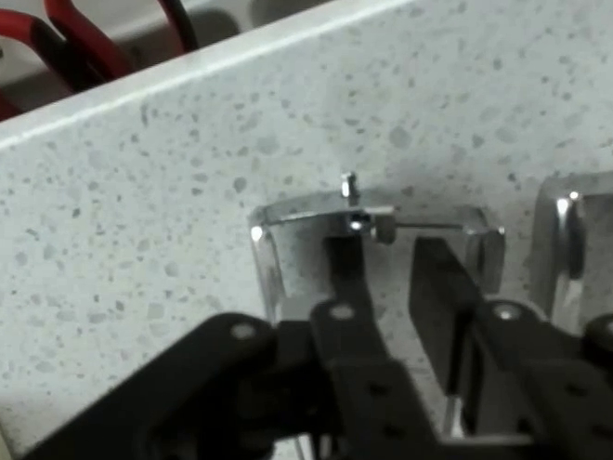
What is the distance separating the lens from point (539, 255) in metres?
0.178

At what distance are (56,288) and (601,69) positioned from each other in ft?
0.485

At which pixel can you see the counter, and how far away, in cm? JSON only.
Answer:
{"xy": [75, 295], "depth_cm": 18.3}

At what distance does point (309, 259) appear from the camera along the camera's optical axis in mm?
170

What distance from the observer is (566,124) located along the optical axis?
0.169 metres

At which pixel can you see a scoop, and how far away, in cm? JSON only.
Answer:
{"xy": [307, 206], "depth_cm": 16.5}

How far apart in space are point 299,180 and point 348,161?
0.043 feet

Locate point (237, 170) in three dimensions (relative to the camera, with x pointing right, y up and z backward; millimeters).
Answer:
(-18, 15, -170)

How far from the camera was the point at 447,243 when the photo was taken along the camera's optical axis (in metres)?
0.166

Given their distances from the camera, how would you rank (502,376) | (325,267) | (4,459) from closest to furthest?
(502,376) < (325,267) < (4,459)

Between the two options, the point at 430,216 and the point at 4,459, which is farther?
the point at 4,459

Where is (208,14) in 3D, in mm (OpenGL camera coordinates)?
(-38, 84, -262)

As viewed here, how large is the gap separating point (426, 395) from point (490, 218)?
0.057m

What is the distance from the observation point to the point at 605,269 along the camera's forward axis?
0.179m

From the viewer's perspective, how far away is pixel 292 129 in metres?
0.166

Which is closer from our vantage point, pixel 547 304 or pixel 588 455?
pixel 588 455

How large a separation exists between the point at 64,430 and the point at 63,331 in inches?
3.95

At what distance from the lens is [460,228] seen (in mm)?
167

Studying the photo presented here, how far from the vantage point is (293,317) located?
0.152 m
